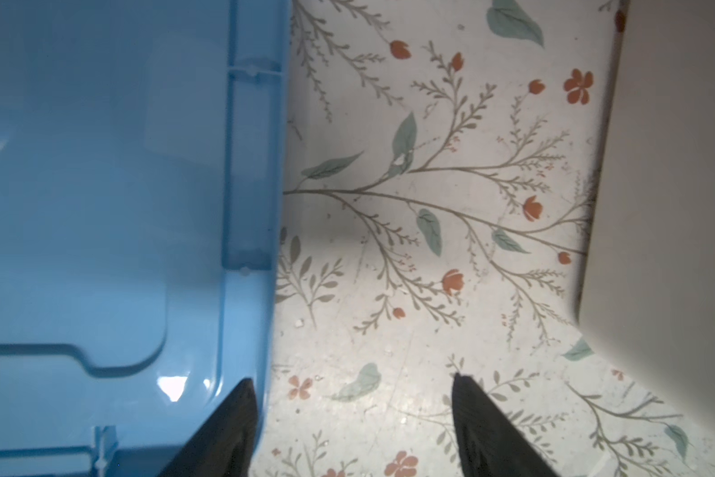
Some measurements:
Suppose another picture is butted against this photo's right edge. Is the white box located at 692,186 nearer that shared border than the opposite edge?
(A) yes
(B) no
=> (A)
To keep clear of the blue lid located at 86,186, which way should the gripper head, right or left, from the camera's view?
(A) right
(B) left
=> (A)
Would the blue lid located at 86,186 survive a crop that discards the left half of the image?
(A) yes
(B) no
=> (B)
